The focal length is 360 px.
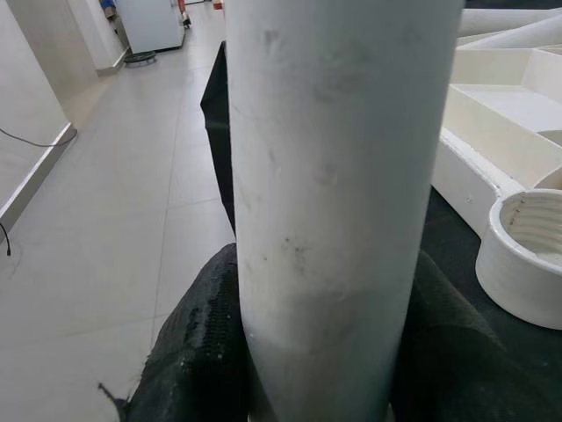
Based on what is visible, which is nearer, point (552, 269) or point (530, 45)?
point (552, 269)

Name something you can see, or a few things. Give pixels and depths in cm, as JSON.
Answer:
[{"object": "leg", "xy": [338, 192], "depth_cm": 5.4}]

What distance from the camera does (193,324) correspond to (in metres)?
0.06

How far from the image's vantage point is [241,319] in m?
0.06

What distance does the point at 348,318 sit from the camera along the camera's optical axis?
0.178 ft

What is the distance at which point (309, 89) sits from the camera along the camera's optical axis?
0.169 feet

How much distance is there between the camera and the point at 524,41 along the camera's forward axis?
38.8 centimetres

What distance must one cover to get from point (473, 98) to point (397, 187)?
359mm

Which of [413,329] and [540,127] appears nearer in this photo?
[413,329]

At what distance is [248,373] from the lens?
0.06 metres

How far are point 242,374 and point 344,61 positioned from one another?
5.3cm

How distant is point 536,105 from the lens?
1.088 ft

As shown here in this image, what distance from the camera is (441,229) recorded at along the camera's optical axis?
0.27m

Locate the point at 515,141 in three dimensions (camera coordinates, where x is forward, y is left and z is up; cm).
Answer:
(28.3, -19.1, 6.1)

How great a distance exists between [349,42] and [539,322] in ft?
0.70

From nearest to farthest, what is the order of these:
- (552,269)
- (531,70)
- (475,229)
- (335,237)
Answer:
(335,237) < (552,269) < (475,229) < (531,70)

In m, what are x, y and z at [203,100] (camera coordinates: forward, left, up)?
(0.709, 0.161, 0.234)

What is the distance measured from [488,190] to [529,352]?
10.4 centimetres
